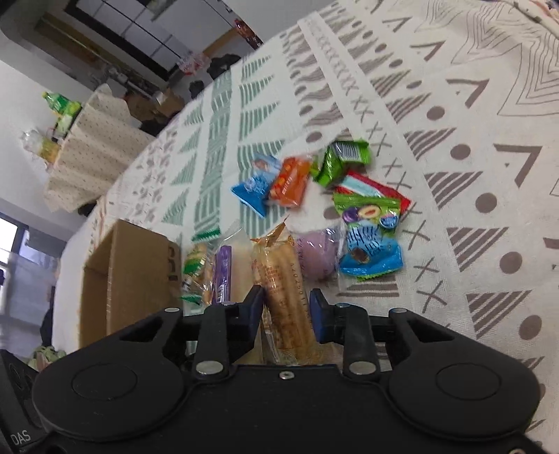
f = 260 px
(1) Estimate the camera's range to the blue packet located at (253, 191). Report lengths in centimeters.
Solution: From the lens, the blue packet located at (253, 191) is about 25.6 cm away.
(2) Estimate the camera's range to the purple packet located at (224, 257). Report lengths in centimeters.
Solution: From the lens, the purple packet located at (224, 257) is about 19.6 cm away.
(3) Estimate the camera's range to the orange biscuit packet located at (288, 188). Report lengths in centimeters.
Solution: From the lens, the orange biscuit packet located at (288, 188) is about 23.5 cm away.
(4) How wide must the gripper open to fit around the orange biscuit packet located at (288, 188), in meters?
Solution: The orange biscuit packet located at (288, 188) is roughly 0.028 m across.
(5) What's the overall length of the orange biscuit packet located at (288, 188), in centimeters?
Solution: Measured end to end, the orange biscuit packet located at (288, 188) is approximately 4.8 cm.
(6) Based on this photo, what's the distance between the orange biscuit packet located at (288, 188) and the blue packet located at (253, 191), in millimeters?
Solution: distance from the orange biscuit packet located at (288, 188) to the blue packet located at (253, 191) is roughly 41 mm
